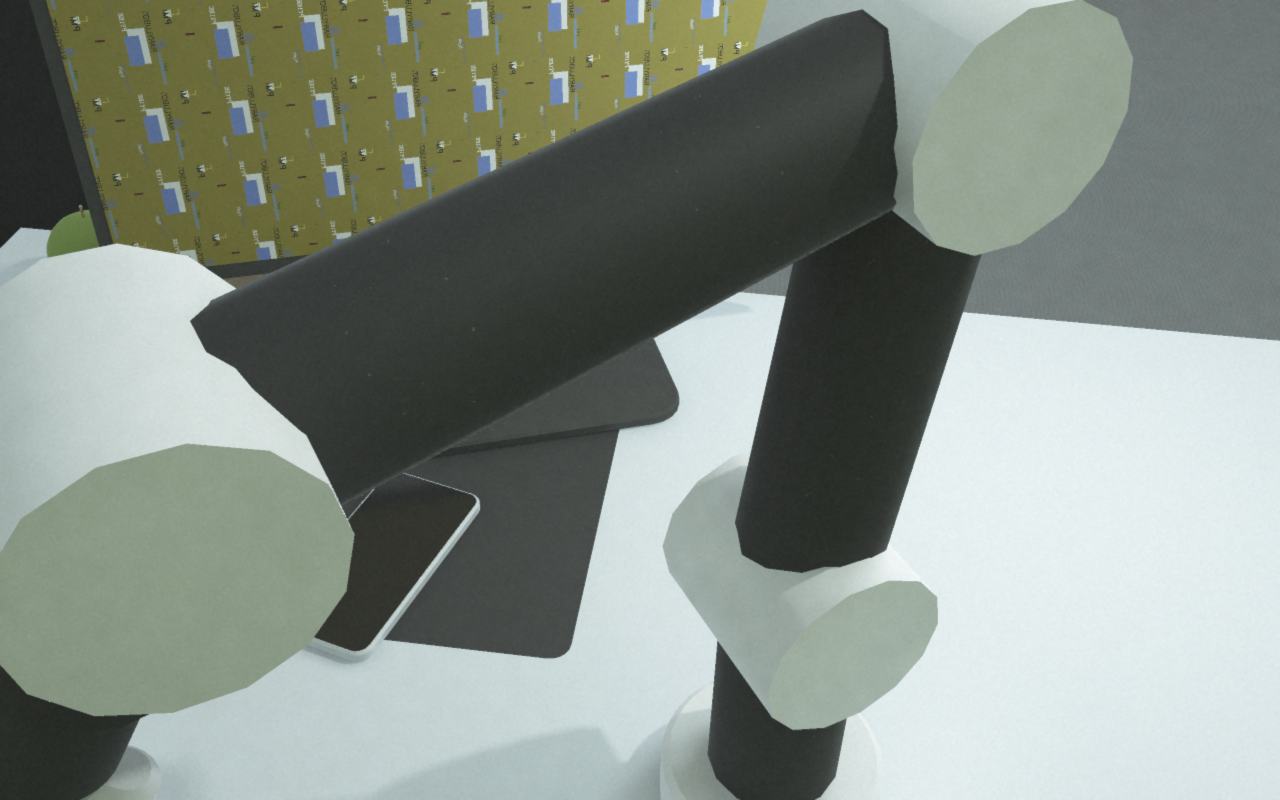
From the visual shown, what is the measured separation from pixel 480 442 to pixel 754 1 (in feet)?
1.159

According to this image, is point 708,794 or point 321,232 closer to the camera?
point 708,794

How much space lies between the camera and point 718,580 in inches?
22.35

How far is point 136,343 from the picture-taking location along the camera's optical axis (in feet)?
1.065

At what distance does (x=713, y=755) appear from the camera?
65.7cm

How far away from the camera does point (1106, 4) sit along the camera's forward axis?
11.581 feet

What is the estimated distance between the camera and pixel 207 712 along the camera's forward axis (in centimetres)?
72.7

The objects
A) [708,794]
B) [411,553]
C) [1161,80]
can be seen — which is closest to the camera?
[708,794]

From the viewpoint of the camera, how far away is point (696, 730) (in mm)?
682

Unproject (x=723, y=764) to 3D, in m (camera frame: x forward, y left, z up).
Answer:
(0.646, -0.042, -0.185)

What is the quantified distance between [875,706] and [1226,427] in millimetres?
396

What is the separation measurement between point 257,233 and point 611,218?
0.543m

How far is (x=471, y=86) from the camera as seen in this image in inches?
32.41

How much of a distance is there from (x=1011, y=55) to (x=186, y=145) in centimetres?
57.1

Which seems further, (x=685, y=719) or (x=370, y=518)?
(x=370, y=518)

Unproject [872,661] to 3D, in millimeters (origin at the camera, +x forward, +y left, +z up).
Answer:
(567, -103, -116)

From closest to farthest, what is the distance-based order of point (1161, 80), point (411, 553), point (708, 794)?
1. point (708, 794)
2. point (411, 553)
3. point (1161, 80)

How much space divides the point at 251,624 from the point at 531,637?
44.8cm

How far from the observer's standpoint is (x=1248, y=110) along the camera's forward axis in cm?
302.1

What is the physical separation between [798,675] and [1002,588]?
316 millimetres

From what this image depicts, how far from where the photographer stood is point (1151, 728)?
73.2 cm

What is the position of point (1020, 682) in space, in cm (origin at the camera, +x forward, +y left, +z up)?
(75.6, -22.5, -16.7)
